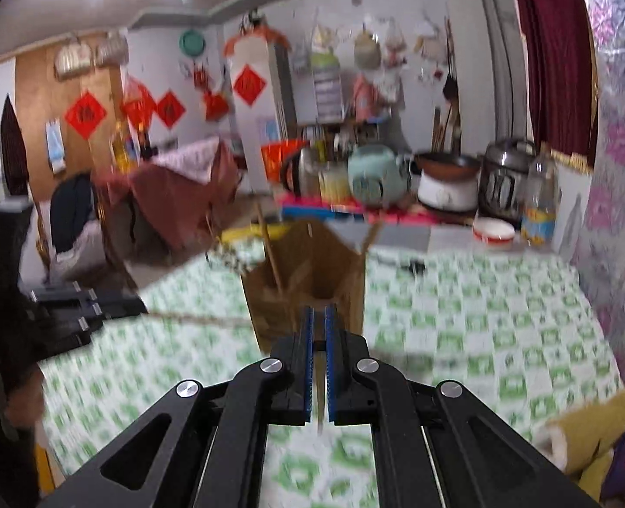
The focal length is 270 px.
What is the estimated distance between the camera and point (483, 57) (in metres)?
1.331

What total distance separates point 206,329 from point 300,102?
2.585m

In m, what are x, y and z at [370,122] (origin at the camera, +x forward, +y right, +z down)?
(1.884, 0.452, -1.022)

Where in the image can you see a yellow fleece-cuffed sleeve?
(595,424)

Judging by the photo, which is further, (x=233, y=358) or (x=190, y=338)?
(x=190, y=338)

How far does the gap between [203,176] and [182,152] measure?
0.240 meters

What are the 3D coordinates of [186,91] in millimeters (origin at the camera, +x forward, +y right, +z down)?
(2318, -1410, -1770)

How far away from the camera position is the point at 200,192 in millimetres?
1798

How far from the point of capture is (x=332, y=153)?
2.056 meters

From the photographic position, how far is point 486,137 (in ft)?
5.495

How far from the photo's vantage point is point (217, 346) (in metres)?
0.398

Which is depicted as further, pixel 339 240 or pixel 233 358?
pixel 233 358

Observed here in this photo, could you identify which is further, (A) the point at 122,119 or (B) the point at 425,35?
(A) the point at 122,119

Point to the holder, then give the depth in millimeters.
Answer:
(307, 289), 341 millimeters

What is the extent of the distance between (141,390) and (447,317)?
0.498 m

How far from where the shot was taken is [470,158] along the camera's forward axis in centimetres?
80.0

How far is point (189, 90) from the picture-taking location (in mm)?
2347

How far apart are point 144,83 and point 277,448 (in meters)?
2.958

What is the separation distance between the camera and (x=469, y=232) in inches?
27.89
